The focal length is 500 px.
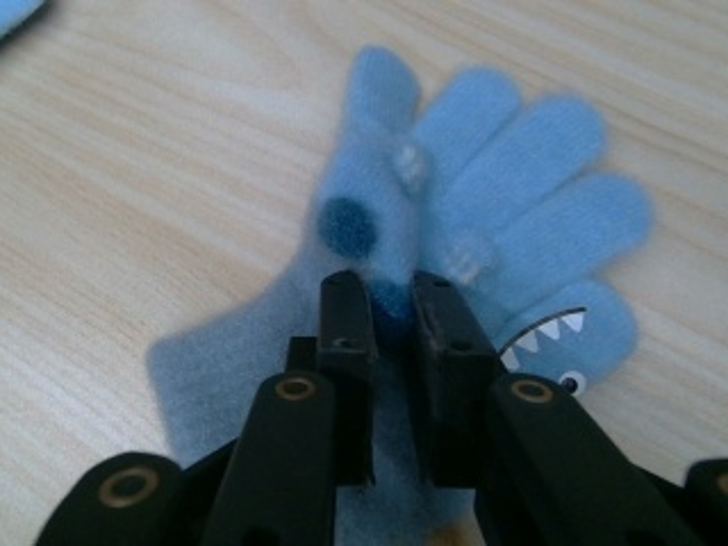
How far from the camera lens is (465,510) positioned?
8.3 cm

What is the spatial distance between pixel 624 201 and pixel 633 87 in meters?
0.047

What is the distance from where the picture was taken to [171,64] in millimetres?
135

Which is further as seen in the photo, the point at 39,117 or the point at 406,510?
the point at 39,117

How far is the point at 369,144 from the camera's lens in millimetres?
99

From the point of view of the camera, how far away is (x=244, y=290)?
0.119 meters

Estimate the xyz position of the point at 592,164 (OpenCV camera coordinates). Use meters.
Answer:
(0.047, -0.022, 0.104)

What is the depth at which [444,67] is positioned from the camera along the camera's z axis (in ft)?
0.436

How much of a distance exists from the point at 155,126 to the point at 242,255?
45 millimetres

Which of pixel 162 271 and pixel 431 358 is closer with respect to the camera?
pixel 431 358

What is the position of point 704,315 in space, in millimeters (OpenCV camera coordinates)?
(77, 10, 117)

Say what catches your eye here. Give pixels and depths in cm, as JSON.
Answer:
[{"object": "glove", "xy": [467, 214], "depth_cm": 9.7}]

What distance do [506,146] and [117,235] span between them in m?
0.096

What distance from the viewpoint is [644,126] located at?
0.128 m

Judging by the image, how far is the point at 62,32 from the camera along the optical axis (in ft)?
0.453

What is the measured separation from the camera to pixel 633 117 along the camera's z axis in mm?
129

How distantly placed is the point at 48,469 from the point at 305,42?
126mm

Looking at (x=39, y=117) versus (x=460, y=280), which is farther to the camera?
(x=39, y=117)
